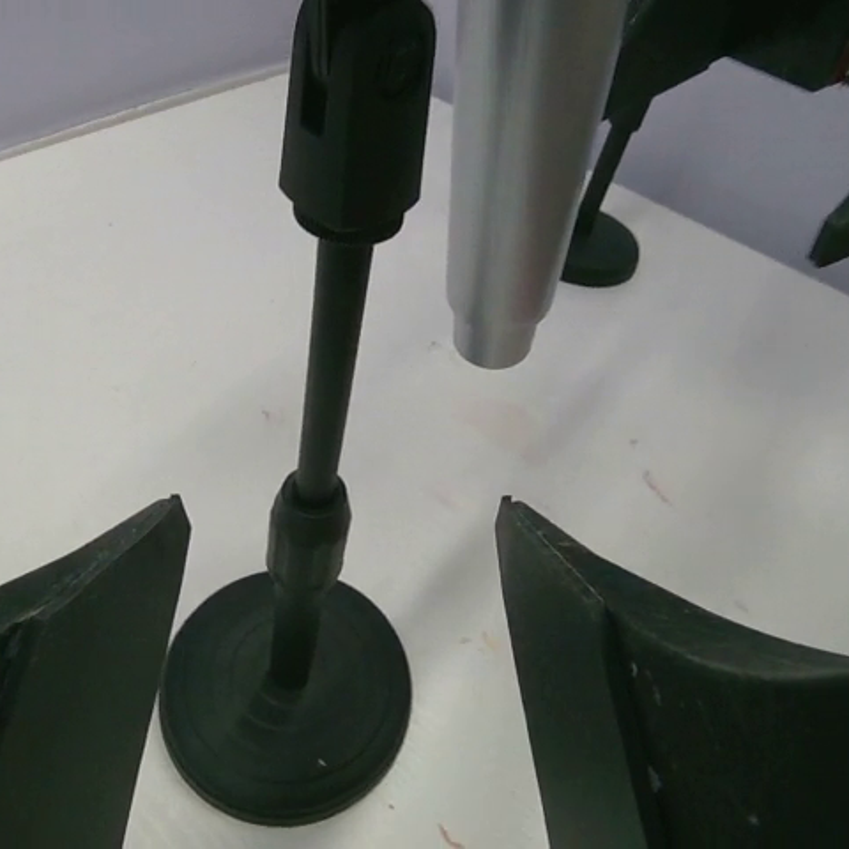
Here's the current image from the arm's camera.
Exercise: find the lateral displacement from the fingertips to the round-base stand at (273, 756). Round it.
Answer: Estimate: 3 cm left.
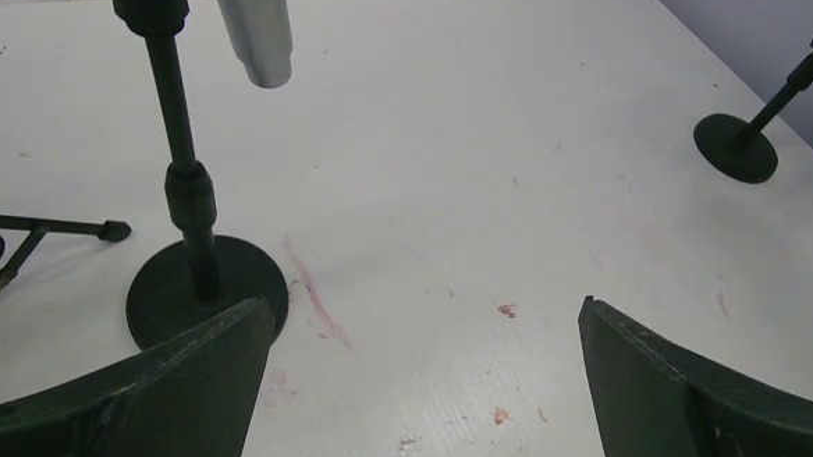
Exercise: find the lateral displacement from the fingertips to the round-base stand at (163, 307). Round it.
Answer: Estimate: 19 cm left.
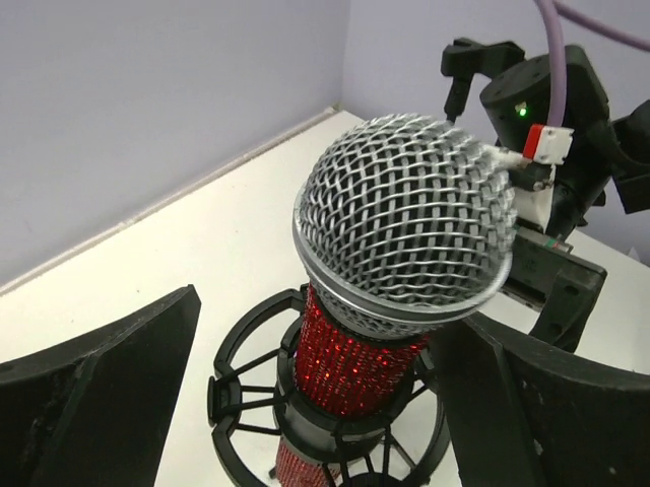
Exercise: find the lateral displacement from the fingertips to the glittery red microphone at (404, 213). Round it.
Answer: Estimate: 2 cm right.
